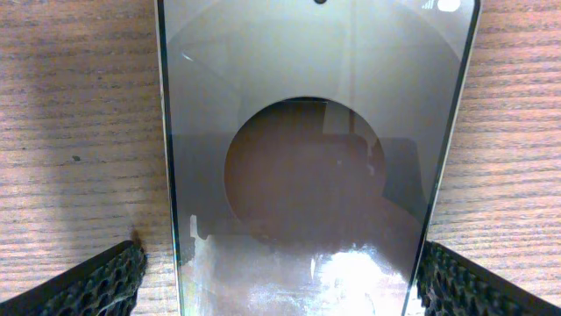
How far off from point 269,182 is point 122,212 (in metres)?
0.049

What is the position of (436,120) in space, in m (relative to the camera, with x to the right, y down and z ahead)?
(0.046, -0.011, 0.085)

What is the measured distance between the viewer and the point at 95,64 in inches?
3.03

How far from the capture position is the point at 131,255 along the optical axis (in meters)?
0.091

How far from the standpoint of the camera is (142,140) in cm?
8.4

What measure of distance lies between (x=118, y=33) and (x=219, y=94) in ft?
0.100

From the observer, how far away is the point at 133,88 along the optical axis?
0.079 m

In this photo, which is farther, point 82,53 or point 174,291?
point 174,291

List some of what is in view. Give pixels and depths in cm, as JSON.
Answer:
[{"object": "phone", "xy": [316, 132], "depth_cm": 8.3}, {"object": "table", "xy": [71, 132], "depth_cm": 8.2}]

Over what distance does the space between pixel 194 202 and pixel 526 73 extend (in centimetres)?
10.7

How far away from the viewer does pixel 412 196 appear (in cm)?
9.2

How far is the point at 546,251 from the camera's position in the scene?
10.4cm

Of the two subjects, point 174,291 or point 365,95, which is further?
point 174,291

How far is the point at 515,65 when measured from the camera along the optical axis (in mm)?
82

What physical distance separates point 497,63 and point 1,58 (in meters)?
0.138

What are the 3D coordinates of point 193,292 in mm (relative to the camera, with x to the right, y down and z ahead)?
(-32, 47, 100)

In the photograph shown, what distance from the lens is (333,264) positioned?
9.7 cm
